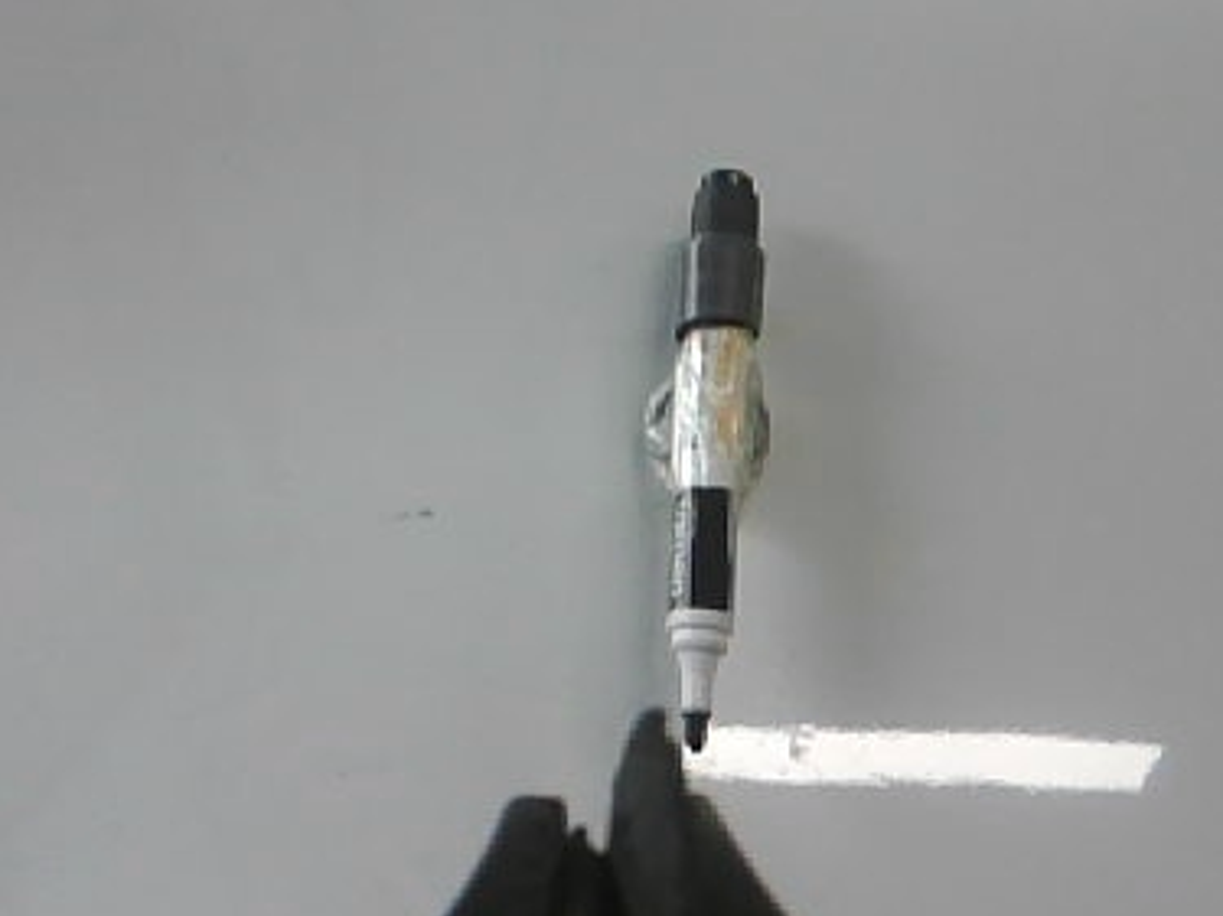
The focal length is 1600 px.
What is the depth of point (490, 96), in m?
0.406
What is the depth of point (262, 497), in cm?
38.0
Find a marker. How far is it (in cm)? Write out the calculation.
Pixel: (719, 396)
Edge pixels: (702, 181), (720, 663)
Apparent size = √((720 - 702)² + (663 - 181)²) = 482 px
True size ≈ 11.5 cm
Depth = focal length × true size / apparent size = 1600 × 11.5 / 482 = 38.2 cm
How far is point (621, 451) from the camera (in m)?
0.386
